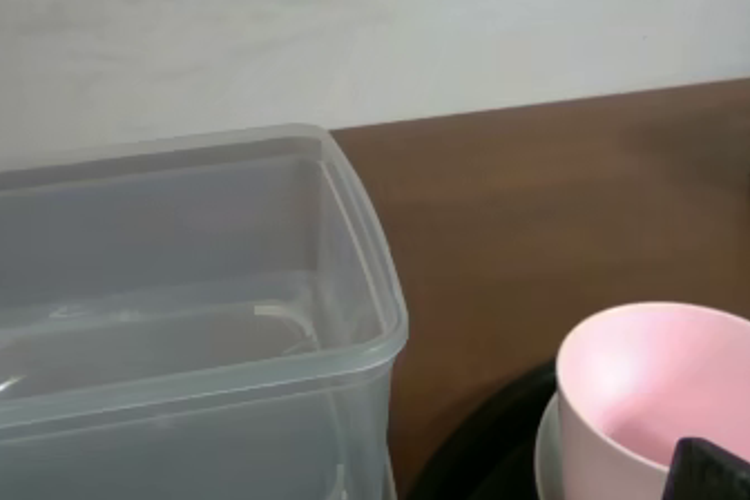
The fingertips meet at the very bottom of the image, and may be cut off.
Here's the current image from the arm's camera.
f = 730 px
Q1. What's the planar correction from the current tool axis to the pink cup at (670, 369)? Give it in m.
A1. 0.124m to the right, then 0.084m down

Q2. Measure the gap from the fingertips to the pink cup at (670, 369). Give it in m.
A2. 0.201m

